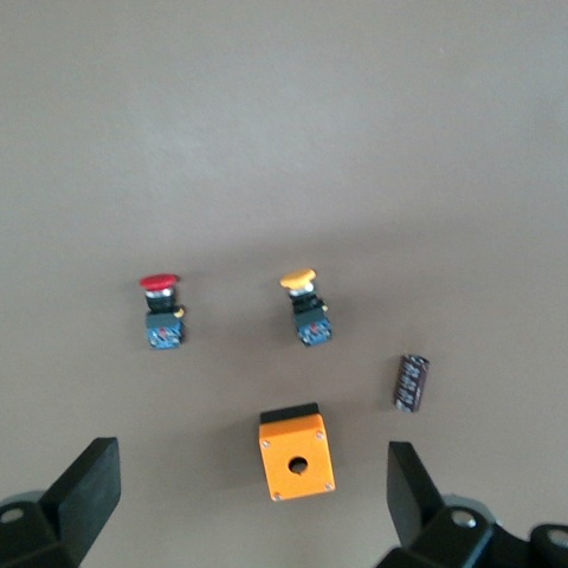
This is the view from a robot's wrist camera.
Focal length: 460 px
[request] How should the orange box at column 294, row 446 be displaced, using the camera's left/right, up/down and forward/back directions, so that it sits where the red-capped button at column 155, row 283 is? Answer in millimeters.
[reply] left by 148mm, then up by 177mm, then back by 6mm
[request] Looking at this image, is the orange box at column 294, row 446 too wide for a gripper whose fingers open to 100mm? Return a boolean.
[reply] false
